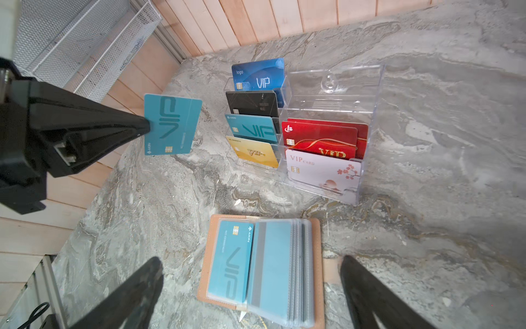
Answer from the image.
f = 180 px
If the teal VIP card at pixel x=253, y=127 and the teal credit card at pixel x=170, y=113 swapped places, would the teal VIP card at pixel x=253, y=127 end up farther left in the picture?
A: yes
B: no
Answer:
A
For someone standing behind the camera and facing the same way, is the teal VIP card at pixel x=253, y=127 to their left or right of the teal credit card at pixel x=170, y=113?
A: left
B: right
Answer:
B
